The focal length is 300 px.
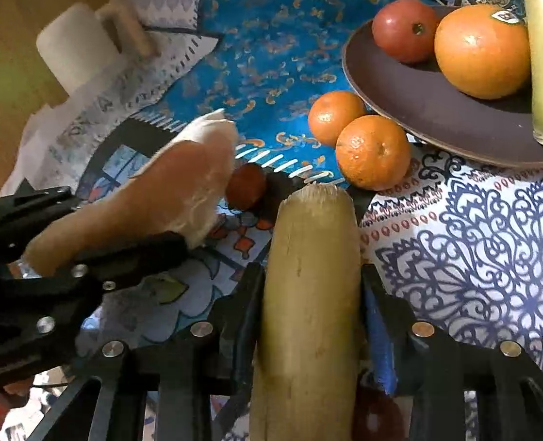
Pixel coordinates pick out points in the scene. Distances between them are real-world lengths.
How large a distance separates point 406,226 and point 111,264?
13.1 centimetres

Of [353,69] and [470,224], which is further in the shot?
[353,69]

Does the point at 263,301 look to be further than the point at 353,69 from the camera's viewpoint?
No

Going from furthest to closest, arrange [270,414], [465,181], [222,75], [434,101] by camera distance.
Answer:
[222,75]
[434,101]
[465,181]
[270,414]

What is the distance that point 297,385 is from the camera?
0.257 feet

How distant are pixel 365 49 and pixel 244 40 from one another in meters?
0.14

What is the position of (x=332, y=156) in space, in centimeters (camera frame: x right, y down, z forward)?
(3.5, -3.7, 16.8)

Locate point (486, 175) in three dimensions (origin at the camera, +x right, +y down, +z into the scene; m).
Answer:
(0.111, -0.022, 0.126)

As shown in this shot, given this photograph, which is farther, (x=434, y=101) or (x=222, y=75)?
(x=222, y=75)

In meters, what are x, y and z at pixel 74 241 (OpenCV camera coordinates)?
(-0.084, 0.010, 0.106)

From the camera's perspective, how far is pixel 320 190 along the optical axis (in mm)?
116

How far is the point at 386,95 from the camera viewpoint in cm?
16.1

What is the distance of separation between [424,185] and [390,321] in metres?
0.09

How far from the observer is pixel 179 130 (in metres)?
0.21

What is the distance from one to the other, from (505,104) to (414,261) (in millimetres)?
129

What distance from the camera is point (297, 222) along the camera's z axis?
0.355 ft

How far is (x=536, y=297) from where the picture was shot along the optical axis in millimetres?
88

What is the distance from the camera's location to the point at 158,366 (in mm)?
72

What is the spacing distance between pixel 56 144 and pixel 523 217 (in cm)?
42.4

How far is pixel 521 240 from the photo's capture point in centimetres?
10.3

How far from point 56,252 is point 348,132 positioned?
14.2 centimetres

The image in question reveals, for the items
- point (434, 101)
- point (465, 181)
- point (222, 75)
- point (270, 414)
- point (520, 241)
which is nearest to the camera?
point (270, 414)

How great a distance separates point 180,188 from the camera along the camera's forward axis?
12.3cm
